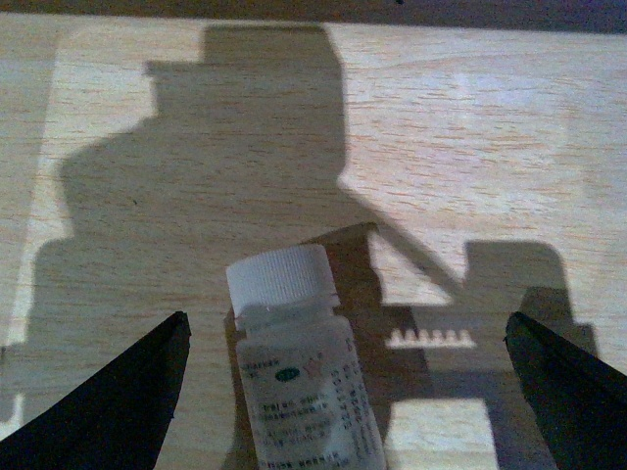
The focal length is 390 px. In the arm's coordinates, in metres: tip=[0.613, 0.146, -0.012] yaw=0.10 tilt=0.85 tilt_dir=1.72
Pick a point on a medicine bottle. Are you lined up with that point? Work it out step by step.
Medicine bottle: pixel (299, 387)
Spot straight below the gripper: (344, 327)
Gap right in the image: about -0.011 m
Gap up in the image: about -0.015 m
Image right, in the arm's axes = (cos(yaw), sin(yaw)) = (cos(0.10), sin(0.10)) = (0.995, 0.100)
Image up, in the arm's axes = (-sin(yaw), cos(yaw)) = (-0.100, 0.995)
Move = gap right * image right + gap up * image up = -0.011 * (0.995, 0.100) + (-0.015) * (-0.100, 0.995) = (-0.009, -0.016) m
Target = tip + move = (0.613, 0.146) + (-0.009, -0.016) = (0.604, 0.130) m
Length of the move = sqrt((-0.009)^2 + (-0.016)^2) = 0.018 m
Lined up (within 0.02 m)? 0.018 < 0.02, so yes
